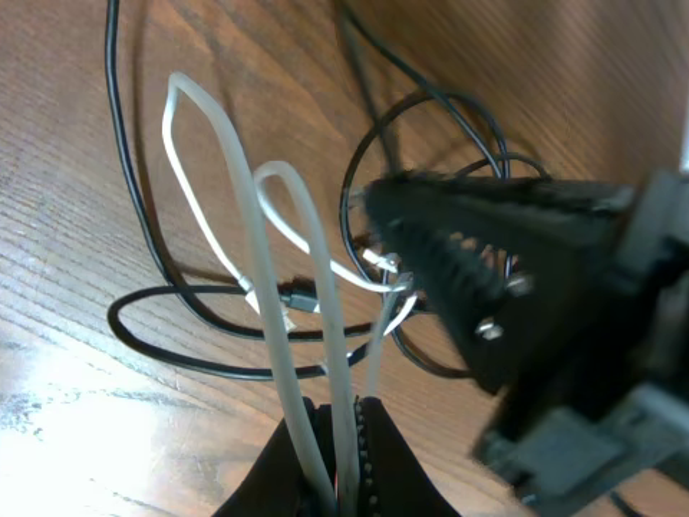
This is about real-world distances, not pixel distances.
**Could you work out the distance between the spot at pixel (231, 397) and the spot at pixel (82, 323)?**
Approx. 10 centimeters

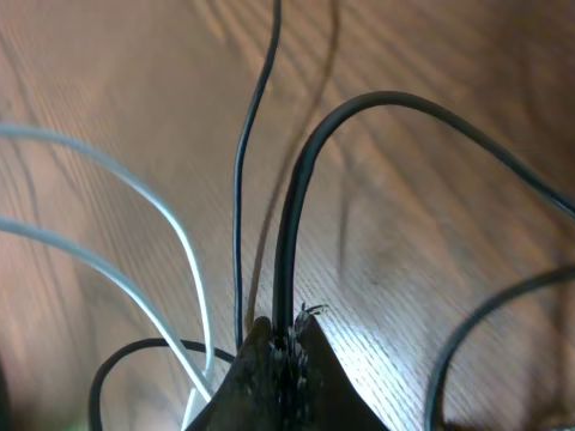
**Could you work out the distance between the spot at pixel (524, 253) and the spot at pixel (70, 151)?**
Approx. 36 centimeters

